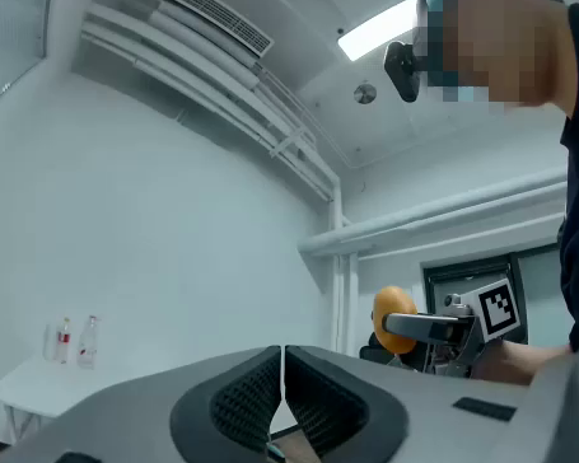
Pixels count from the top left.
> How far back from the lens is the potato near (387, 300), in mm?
235 mm
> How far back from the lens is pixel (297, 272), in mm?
2094 mm
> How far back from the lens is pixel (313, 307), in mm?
2147 mm
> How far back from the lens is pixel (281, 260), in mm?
1971 mm
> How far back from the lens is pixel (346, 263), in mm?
2119 mm
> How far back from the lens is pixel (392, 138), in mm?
2208 mm
